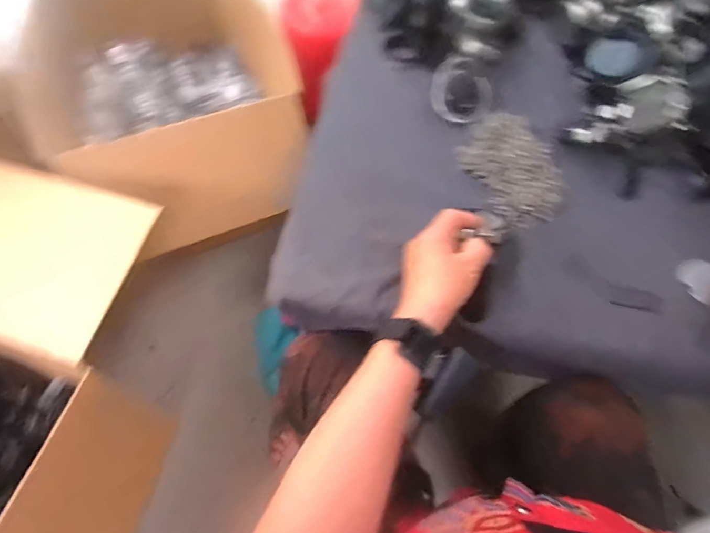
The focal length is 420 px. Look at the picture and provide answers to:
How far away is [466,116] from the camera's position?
1.886 feet

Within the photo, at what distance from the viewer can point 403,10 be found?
687mm

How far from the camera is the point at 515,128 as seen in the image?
1.755 feet

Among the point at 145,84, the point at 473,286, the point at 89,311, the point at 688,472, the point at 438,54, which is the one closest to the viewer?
the point at 473,286

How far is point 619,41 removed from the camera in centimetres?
57.6

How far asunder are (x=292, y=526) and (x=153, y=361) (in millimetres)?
658

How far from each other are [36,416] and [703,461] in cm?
120.1

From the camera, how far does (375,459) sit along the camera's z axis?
0.317 m

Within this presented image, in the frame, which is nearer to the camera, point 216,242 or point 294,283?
point 294,283

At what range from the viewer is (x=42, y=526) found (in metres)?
0.434

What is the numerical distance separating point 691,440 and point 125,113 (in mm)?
1361

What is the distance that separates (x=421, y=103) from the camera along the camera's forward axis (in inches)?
22.37

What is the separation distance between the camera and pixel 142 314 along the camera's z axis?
0.820 m

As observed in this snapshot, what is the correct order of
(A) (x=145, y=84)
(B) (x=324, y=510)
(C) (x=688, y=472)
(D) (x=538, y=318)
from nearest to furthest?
(B) (x=324, y=510), (D) (x=538, y=318), (C) (x=688, y=472), (A) (x=145, y=84)

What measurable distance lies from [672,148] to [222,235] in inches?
30.11

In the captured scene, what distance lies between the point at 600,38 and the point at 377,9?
35.1 centimetres

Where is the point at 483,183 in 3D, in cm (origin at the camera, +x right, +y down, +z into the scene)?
(16.1, -10.5, 53.4)

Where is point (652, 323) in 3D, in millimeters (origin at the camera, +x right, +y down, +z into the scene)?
(307, 59, 453)

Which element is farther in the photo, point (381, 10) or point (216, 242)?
point (216, 242)

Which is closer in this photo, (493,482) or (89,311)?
(89,311)

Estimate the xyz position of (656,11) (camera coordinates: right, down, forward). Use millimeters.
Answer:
(391, -333, 554)

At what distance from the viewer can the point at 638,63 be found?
56.9 cm

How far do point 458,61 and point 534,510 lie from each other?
55.7 cm
